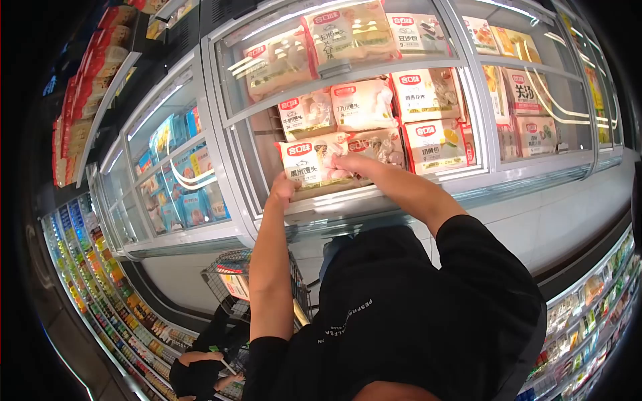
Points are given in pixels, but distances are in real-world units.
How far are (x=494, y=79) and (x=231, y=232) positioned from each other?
1.093 metres

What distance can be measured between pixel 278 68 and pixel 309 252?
155.1 cm

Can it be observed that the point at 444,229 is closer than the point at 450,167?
Yes

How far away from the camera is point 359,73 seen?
40.7cm

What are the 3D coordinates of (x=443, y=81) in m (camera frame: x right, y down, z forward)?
(0.388, -0.455, 0.563)

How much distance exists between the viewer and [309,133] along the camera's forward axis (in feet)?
2.428

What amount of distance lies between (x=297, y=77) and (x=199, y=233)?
0.658 metres

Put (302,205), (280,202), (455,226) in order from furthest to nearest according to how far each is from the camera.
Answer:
1. (302,205)
2. (280,202)
3. (455,226)

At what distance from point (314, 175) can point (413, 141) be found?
38.0 centimetres

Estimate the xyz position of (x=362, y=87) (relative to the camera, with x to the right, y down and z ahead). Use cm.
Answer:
(9.2, -42.5, 62.9)

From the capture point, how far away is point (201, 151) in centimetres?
92.4

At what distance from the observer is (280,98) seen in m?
0.460

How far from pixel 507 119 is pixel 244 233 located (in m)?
1.036

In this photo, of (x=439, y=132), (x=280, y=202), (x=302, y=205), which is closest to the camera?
(x=280, y=202)

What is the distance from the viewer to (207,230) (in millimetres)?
644

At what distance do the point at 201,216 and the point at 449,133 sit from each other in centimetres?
130.7

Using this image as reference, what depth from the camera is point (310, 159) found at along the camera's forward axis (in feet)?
1.993

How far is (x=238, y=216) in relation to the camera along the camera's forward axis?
59.1 cm

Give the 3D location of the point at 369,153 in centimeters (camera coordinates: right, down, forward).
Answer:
(12.1, -20.2, 73.3)

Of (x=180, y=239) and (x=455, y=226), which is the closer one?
(x=455, y=226)

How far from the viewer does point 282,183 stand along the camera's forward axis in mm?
544

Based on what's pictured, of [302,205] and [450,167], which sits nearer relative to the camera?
[302,205]

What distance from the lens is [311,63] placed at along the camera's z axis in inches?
20.09
